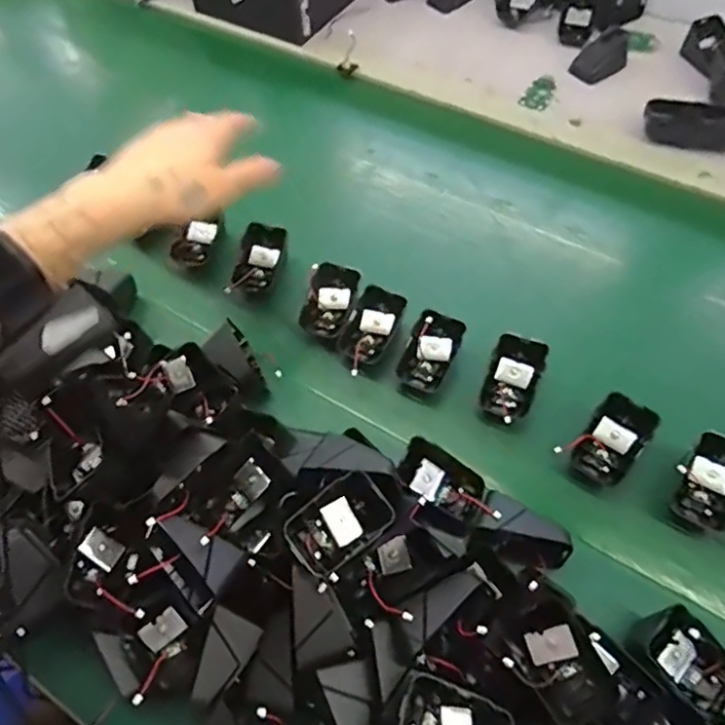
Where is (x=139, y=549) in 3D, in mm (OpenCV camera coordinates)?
(-157, 132, 398)

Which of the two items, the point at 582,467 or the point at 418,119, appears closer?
the point at 582,467

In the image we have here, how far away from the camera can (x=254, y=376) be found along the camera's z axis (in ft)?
1.646

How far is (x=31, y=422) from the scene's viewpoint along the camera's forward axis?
439mm

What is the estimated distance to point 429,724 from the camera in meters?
0.349

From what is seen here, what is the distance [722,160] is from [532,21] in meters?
0.324

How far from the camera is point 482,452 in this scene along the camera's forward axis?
1.614 ft

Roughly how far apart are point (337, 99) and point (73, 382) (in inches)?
20.69

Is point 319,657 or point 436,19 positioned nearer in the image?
point 319,657

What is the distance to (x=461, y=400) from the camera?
518mm

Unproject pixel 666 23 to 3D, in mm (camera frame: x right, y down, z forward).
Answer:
(404, -450, 790)

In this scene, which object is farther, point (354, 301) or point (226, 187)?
point (354, 301)

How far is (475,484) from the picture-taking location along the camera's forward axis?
17.64 inches

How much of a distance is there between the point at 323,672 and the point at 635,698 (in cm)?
19.5

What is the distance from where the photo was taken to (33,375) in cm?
32.7

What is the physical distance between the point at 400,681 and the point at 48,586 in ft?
0.796

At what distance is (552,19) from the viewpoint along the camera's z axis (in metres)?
0.787

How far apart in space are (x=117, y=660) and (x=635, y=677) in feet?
1.106

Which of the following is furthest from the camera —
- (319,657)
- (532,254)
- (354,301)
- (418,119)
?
(418,119)

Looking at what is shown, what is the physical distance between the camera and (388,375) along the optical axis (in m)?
0.534

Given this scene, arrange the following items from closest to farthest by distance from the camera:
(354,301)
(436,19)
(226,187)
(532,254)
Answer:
(226,187) < (354,301) < (532,254) < (436,19)

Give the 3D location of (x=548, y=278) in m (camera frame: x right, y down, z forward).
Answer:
(0.184, -0.083, 0.578)

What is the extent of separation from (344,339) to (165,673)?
0.298 meters
